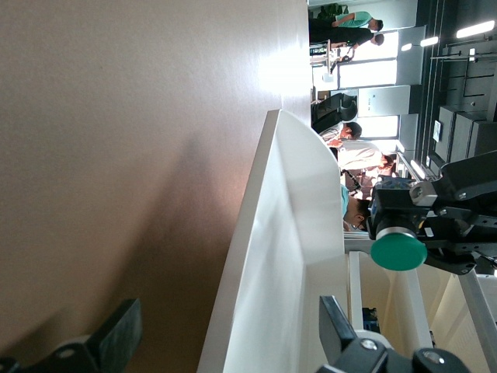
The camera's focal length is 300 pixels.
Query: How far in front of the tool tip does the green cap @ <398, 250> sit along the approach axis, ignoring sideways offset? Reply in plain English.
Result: The gripper's remaining advance to be level with the green cap @ <398, 250> is 14.9 cm.
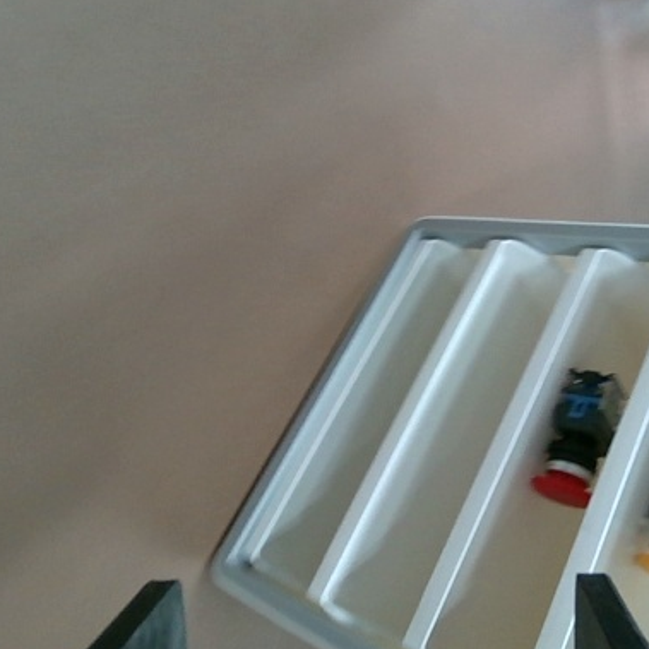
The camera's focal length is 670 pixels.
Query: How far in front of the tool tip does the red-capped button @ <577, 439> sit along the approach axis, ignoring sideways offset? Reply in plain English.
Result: The gripper's remaining advance to be level with the red-capped button @ <577, 439> is 21.8 cm.
